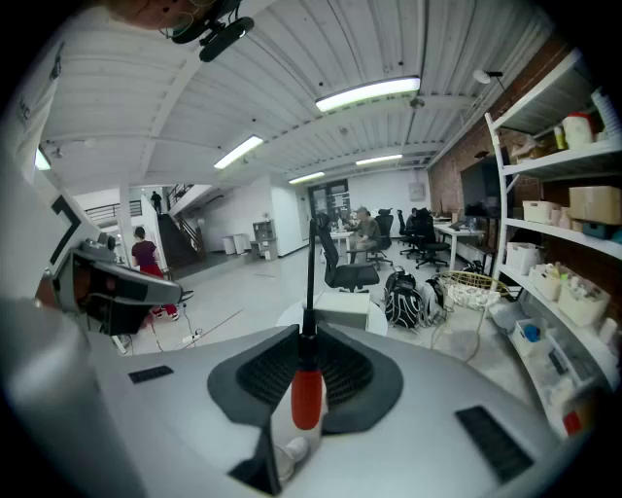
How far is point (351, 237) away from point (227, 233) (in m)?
4.190

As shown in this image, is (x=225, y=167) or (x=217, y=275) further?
(x=217, y=275)

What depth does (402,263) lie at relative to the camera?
2.648 metres

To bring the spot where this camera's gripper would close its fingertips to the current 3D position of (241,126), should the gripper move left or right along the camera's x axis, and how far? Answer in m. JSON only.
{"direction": "left", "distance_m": 1.079}

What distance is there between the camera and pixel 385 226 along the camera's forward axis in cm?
269.2

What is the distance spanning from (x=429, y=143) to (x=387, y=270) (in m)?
3.492

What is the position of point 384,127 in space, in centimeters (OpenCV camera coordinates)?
(145.3, -247.6, 225.3)

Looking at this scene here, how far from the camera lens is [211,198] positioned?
4.452m

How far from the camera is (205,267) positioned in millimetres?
3242

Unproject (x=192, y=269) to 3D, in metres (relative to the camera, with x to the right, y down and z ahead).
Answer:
(-3.062, 0.487, 3.145)

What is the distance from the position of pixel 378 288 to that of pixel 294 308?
5.284 ft

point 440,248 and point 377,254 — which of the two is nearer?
point 440,248

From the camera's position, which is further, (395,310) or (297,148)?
(297,148)

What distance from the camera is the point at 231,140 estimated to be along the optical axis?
6.493ft

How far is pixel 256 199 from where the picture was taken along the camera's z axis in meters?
4.059

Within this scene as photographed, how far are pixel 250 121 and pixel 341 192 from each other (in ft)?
12.097

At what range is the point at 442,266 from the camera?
2094 millimetres

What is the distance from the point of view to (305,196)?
217.06 inches

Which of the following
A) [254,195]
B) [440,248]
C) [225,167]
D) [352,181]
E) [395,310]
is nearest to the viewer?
[395,310]

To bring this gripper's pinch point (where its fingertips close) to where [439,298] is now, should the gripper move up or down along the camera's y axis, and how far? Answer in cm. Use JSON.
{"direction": "down", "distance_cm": 39.3}

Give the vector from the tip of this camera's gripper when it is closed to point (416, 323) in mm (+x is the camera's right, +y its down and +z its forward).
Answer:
(942, 597, 966)

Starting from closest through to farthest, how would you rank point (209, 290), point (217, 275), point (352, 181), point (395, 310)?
point (395, 310) < point (209, 290) < point (217, 275) < point (352, 181)

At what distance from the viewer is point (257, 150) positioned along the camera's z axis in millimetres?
2537

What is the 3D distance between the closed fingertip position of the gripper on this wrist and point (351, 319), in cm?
50.3

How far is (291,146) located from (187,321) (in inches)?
143.38

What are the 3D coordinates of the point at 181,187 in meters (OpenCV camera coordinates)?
(-4.868, -2.374, 4.118)

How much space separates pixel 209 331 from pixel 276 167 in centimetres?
388.0
